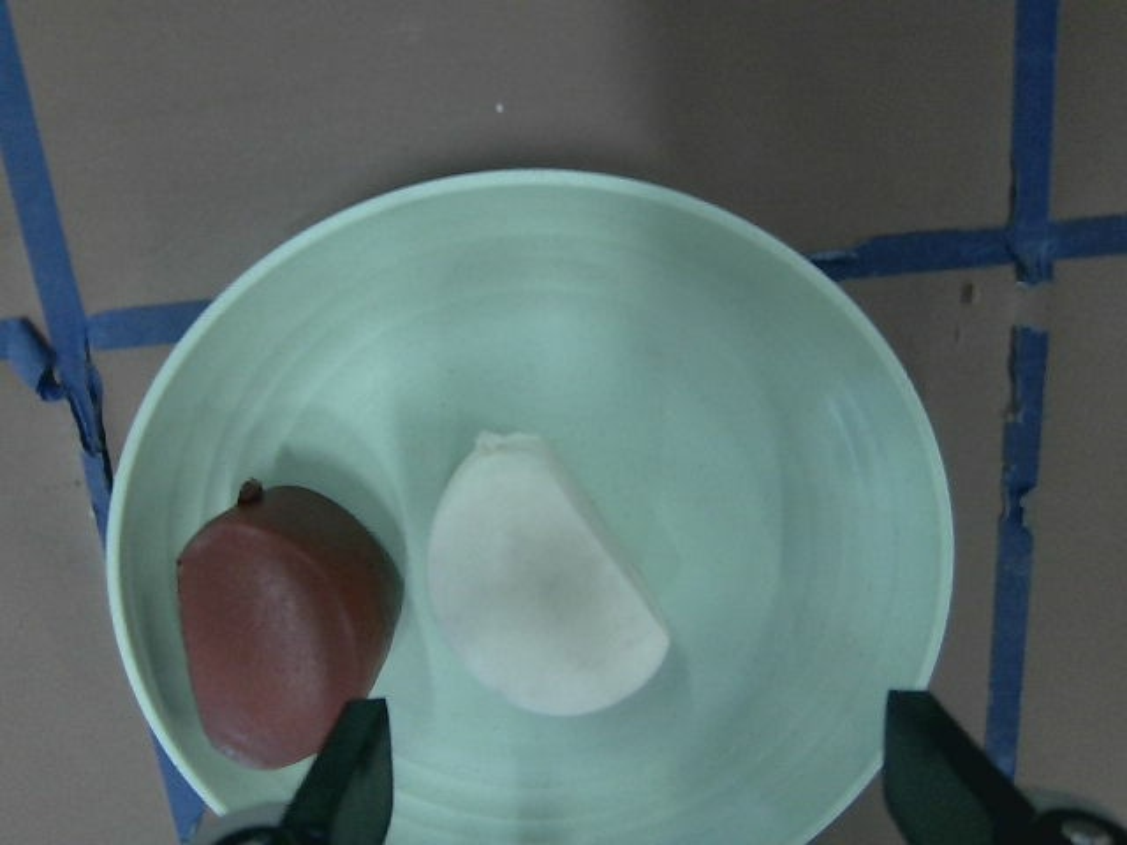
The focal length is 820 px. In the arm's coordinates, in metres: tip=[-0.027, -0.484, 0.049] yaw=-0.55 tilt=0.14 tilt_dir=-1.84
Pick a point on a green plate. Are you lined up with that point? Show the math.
Green plate: pixel (777, 388)
Spot straight below the gripper: (619, 651)
Gap right in the image ≈ 0.042 m
Gap up in the image ≈ 0.054 m
Image right, in the arm's axes = (cos(yaw), sin(yaw)) = (cos(-0.55), sin(-0.55)) = (0.853, -0.523)
Image up, in the arm's axes = (-sin(yaw), cos(yaw)) = (0.523, 0.853)
Move = gap right * image right + gap up * image up = 0.042 * (0.853, -0.523) + 0.054 * (0.523, 0.853) = (0.064, 0.024) m
Goal = tip + move = (-0.027, -0.484) + (0.064, 0.024) = (0.037, -0.460) m
Length of the move = sqrt(0.064^2 + 0.024^2) = 0.068 m
Lined up (within 0.02 m)? 0.068 >= 0.02, so no
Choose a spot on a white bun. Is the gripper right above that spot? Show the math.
White bun: pixel (545, 597)
Spot straight below the gripper: (619, 651)
Gap right in the image ≈ -0.017 m
Gap up in the image ≈ 0.012 m
Image right, in the arm's axes = (cos(yaw), sin(yaw)) = (cos(-0.55), sin(-0.55)) = (0.853, -0.523)
Image up, in the arm's axes = (-sin(yaw), cos(yaw)) = (0.523, 0.853)
Move = gap right * image right + gap up * image up = -0.017 * (0.853, -0.523) + 0.012 * (0.523, 0.853) = (-0.008, 0.019) m
Goal = tip + move = (-0.027, -0.484) + (-0.008, 0.019) = (-0.035, -0.465) m
Length of the move = sqrt((-0.008)^2 + 0.019^2) = 0.021 m
Lined up (within 0.02 m)? 0.021 >= 0.02, so no
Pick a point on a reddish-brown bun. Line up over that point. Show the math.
Reddish-brown bun: pixel (282, 645)
Spot straight below the gripper: (619, 651)
Gap right in the image ≈ -0.074 m
Gap up in the image ≈ 0.006 m
Image right, in the arm's axes = (cos(yaw), sin(yaw)) = (cos(-0.55), sin(-0.55)) = (0.853, -0.523)
Image up, in the arm's axes = (-sin(yaw), cos(yaw)) = (0.523, 0.853)
Move = gap right * image right + gap up * image up = -0.074 * (0.853, -0.523) + 0.006 * (0.523, 0.853) = (-0.060, 0.044) m
Goal = tip + move = (-0.027, -0.484) + (-0.060, 0.044) = (-0.087, -0.440) m
Length of the move = sqrt((-0.060)^2 + 0.044^2) = 0.074 m
Already lined up (within 0.02 m)? 0.074 >= 0.02, so no
